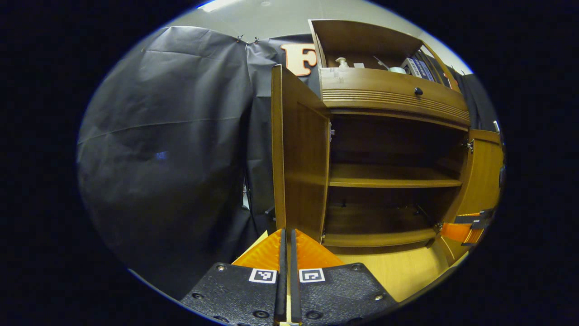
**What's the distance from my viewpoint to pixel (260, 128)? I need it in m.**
About 0.67 m.

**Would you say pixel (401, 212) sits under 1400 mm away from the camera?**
yep

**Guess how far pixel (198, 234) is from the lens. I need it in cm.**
Around 46 cm.

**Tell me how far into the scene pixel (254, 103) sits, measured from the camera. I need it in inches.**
Approximately 25 in.

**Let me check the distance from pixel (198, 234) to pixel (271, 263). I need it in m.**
That's roughly 0.59 m.

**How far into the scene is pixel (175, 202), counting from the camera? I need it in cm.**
The camera is 36 cm from pixel (175, 202).

